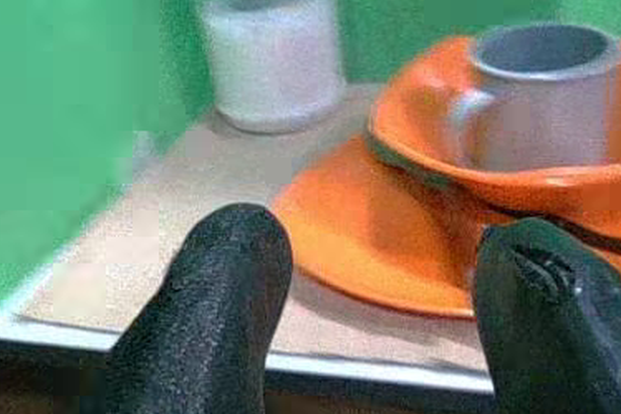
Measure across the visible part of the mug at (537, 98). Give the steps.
True size ≈ 7.6 cm
Edge pixels: (474, 86), (609, 112)
Apparent size = √((609 - 474)² + (112 - 86)²) = 137 px
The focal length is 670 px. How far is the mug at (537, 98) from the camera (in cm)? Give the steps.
Distance = focal length · true size / apparent size = 670 · 7.6 / 137 = 37.2 cm
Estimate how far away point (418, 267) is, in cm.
35.5
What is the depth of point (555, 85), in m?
0.352
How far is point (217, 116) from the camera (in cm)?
55.4
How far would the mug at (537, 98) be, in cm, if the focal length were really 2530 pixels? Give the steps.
Distance = focal length · true size / apparent size = 2530 · 7.6 / 137 = 140.4 cm
